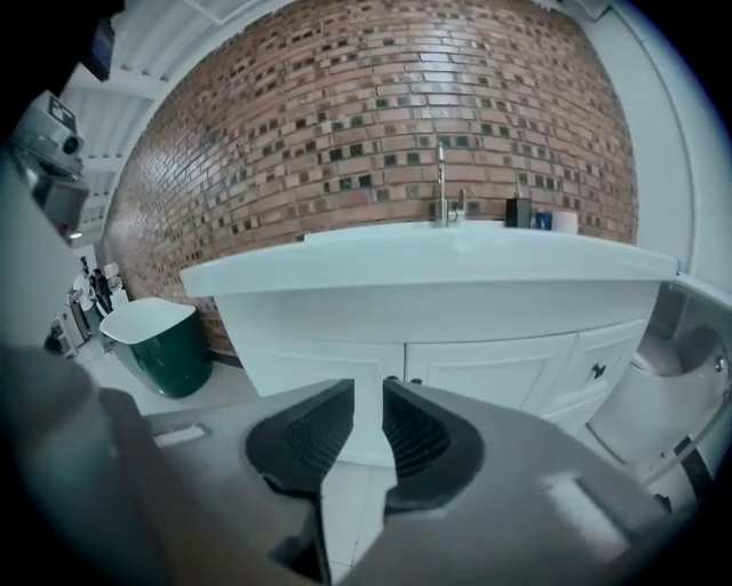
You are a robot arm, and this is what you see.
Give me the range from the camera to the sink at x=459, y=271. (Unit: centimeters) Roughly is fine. roughly 14 centimeters
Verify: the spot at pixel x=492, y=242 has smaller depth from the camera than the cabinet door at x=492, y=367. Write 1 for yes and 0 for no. 1
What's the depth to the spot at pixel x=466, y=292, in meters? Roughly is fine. roughly 0.19 meters
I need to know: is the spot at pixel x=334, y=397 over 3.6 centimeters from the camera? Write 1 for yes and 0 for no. 1
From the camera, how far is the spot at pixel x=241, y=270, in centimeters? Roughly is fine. roughly 18 centimeters
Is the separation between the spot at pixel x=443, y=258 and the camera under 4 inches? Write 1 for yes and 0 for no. 0
